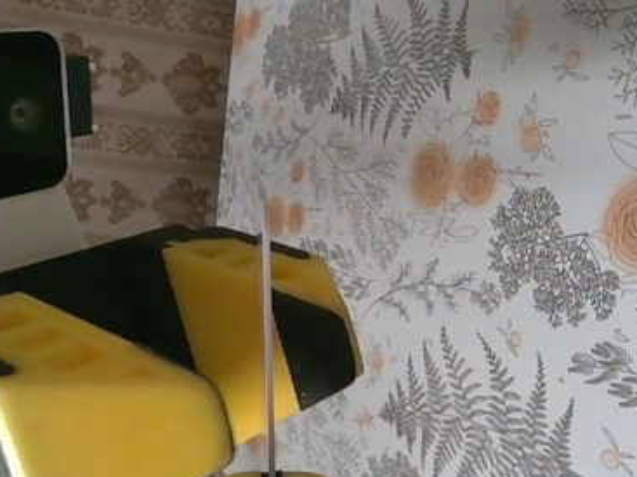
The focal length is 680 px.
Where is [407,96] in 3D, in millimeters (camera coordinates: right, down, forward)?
(57, -92, 447)

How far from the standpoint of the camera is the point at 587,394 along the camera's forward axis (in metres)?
0.32

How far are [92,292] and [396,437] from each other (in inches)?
12.09

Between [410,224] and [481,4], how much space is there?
13.6cm

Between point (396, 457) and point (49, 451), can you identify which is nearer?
point (49, 451)

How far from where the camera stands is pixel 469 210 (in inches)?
15.42

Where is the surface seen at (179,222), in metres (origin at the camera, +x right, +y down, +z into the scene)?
(-0.162, -0.018, 0.783)

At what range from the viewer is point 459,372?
393 mm

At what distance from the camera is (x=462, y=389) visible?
1.276 ft

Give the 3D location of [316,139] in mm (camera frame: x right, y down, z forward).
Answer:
(-2, -79, 548)

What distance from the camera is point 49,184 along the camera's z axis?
17.4 centimetres

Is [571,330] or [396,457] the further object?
[396,457]

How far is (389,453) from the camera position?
0.45 metres

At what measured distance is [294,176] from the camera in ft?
1.90

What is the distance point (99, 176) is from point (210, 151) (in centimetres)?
13.2

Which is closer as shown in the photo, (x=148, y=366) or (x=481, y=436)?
(x=148, y=366)

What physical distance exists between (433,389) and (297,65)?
1.010 ft

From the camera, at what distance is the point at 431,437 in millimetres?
409

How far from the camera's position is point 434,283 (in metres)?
0.41

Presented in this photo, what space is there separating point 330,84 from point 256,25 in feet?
0.57

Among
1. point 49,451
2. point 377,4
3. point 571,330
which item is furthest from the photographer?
point 377,4

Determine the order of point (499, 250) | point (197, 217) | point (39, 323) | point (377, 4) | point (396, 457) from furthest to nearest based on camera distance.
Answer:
point (197, 217)
point (377, 4)
point (396, 457)
point (499, 250)
point (39, 323)

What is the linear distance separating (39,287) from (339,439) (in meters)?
0.37
